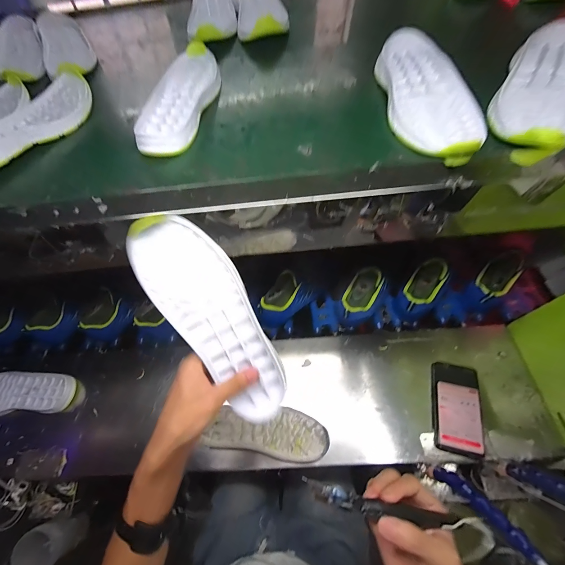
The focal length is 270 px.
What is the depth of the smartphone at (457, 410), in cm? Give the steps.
Edges: (453, 364), (461, 455)
Real span across the line of sight ~ 16.3 cm
Span in the image = sqrt((461 - 453)**2 + (455 - 364)**2) = 91 px
Depth = focal length * real span / span in the image = 270 * 16.3 / 91 = 48.4 cm
